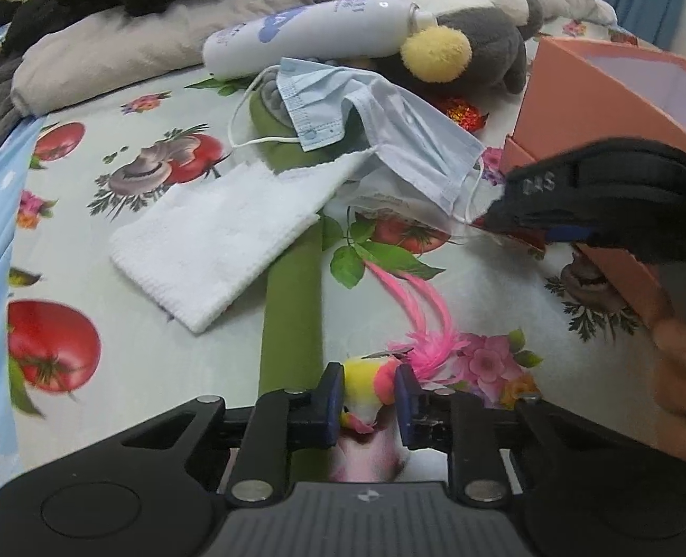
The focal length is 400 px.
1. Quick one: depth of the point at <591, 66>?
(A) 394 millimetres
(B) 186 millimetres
B
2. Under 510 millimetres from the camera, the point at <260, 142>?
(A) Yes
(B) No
A
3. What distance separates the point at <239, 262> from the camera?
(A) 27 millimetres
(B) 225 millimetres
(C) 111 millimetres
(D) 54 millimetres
B
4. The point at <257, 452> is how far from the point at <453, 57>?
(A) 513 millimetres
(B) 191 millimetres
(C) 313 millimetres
C
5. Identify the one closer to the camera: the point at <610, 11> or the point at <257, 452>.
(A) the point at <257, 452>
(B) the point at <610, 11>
A
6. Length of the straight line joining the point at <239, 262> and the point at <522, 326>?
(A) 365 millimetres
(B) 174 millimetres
B
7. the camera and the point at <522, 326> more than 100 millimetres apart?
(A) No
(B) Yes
B
